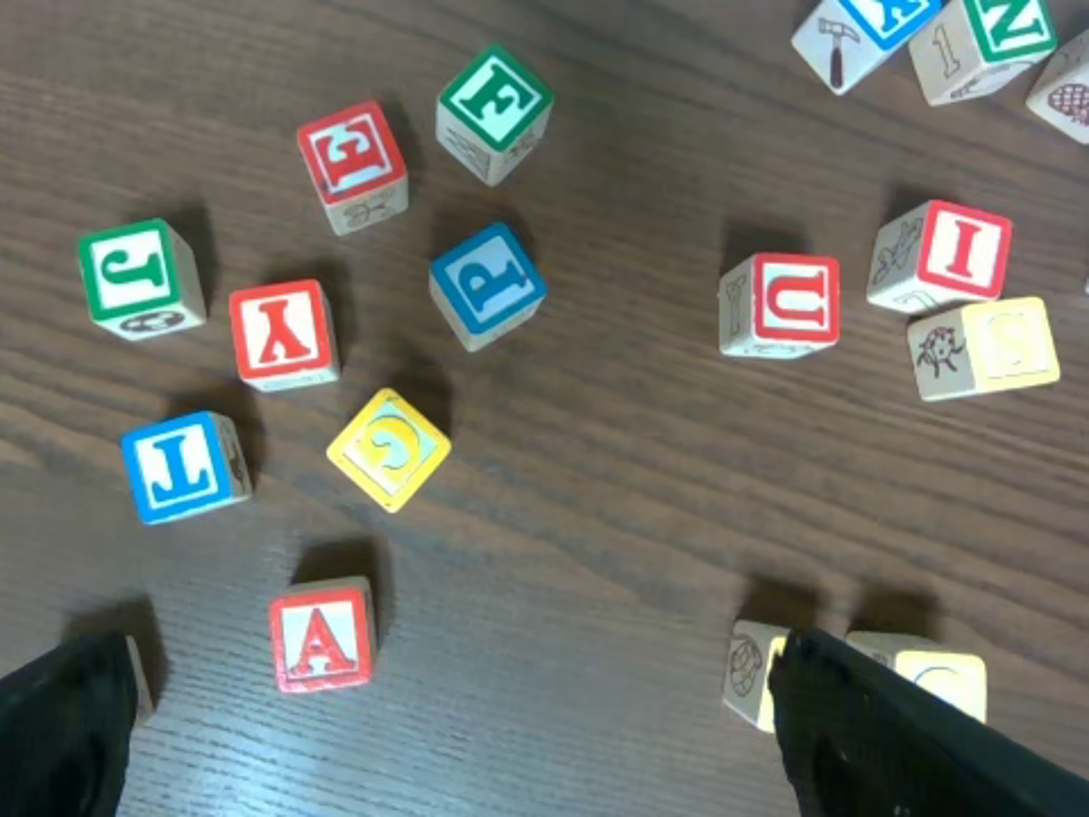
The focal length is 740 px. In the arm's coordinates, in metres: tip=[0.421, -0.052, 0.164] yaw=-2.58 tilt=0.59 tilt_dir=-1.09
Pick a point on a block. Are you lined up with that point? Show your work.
Block: pixel (495, 103)
Spot straight below the gripper: (417, 564)
Error right in the picture: about 0.023 m
Error up in the picture: about 0.157 m
Picture right, in the arm's axes = (cos(yaw), sin(yaw)) = (cos(-2.58), sin(-2.58)) = (-0.846, -0.533)
Picture up, in the arm's axes = (-sin(yaw), cos(yaw)) = (0.533, -0.846)
Move = error right * picture right + error up * picture up = 0.023 * (-0.846, -0.533) + 0.157 * (0.533, -0.846) = (0.064, -0.145) m
New position = tip + move = (0.421, -0.052) + (0.064, -0.145) = (0.485, -0.197) m
Length of the move = sqrt(0.064^2 + (-0.145)^2) = 0.158 m
Lined up (within 0.02 m)? 0.158 >= 0.02, so no
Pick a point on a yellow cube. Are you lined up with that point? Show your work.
Yellow cube: pixel (983, 352)
Spot straight below the gripper: (417, 564)
Error right in the picture: about 0.190 m
Error up in the picture: about 0.074 m
Picture right, in the arm's axes = (cos(yaw), sin(yaw)) = (cos(-2.58), sin(-2.58)) = (-0.846, -0.533)
Picture up, in the arm's axes = (-sin(yaw), cos(yaw)) = (0.533, -0.846)
Move = error right * picture right + error up * picture up = 0.190 * (-0.846, -0.533) + 0.074 * (0.533, -0.846) = (-0.121, -0.164) m
New position = tip + move = (0.421, -0.052) + (-0.121, -0.164) = (0.300, -0.216) m
Length of the move = sqrt((-0.121)^2 + (-0.164)^2) = 0.204 m
Lined up (within 0.02 m)? 0.204 >= 0.02, so no
